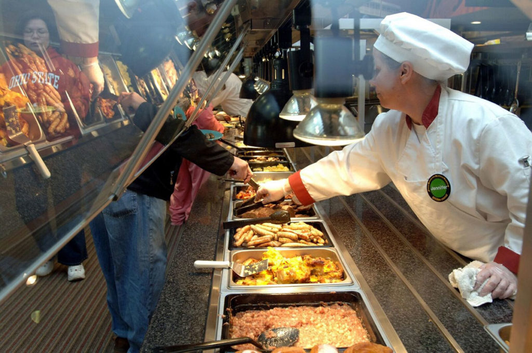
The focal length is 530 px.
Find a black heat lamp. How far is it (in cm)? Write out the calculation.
Position in the image: (334, 90)
Edges: (327, 145), (334, 8)
Span in pixels = √((334 − 327)² + (145 − 8)²) = 137 px
Real span ≈ 43.0 cm
Depth = focal length × real span ÷ span in pixels = 530 × 43.0 ÷ 137 = 166.4 cm
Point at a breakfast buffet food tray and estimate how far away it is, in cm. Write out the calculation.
Position in the image: (280, 235)
Edges: (228, 237), (328, 234)
Span in pixels = √((328 − 228)² + (237 − 234)²) = 100 px
Real span ≈ 46.4 cm
Depth = focal length × real span ÷ span in pixels = 530 × 46.4 ÷ 100 = 245.9 cm
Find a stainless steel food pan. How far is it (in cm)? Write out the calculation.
Position in the image: (290, 254)
Edges: (230, 260), (345, 266)
Span in pixels = √((345 − 230)² + (266 − 260)²) = 115 px
Real span ≈ 50.3 cm
Depth = focal length × real span ÷ span in pixels = 530 × 50.3 ÷ 115 = 231.8 cm
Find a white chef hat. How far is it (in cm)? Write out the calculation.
Position in the image: (423, 46)
Edges: (380, 28), (468, 63)
Span in pixels = √((468 − 380)² + (63 − 28)²) = 95 px
Real span ≈ 34.2 cm
Depth = focal length × real span ÷ span in pixels = 530 × 34.2 ÷ 95 = 190.8 cm
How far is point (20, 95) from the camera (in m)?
1.09
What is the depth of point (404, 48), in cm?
194.7
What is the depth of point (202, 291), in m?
2.03
